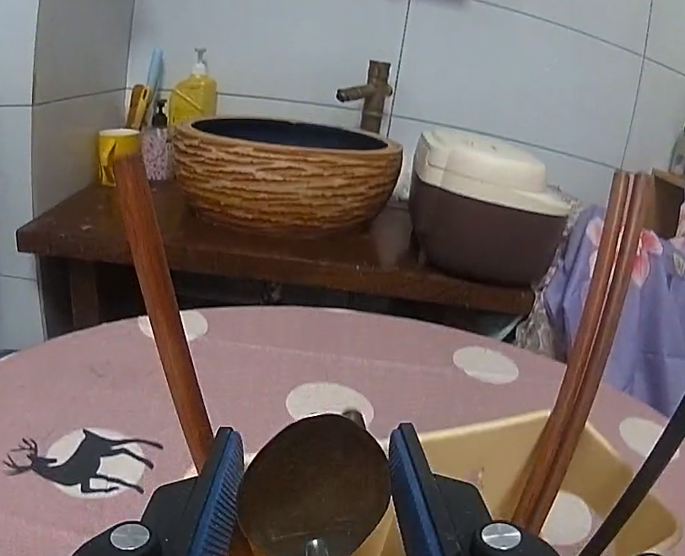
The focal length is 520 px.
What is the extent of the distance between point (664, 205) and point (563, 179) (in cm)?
28.0

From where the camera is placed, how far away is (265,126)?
0.985 meters

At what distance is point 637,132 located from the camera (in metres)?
1.101

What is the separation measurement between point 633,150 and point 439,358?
961 mm

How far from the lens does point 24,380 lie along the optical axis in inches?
14.36

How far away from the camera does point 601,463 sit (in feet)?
0.526

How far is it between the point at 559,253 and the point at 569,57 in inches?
21.50

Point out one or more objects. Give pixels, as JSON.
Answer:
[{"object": "metal spoon", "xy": [314, 501]}]

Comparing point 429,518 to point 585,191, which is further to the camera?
point 585,191

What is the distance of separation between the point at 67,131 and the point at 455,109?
0.791 meters

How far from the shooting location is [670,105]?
1070 mm

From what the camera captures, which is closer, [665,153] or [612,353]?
[612,353]

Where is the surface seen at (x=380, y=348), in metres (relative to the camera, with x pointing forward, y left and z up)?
(0.514, -0.039, -0.070)

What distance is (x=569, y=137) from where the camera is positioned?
1.109 meters

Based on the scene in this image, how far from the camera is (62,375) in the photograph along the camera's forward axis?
383 mm

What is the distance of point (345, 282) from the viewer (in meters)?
0.715

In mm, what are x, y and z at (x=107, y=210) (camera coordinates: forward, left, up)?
(799, 391, 117)

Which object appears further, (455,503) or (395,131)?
(395,131)
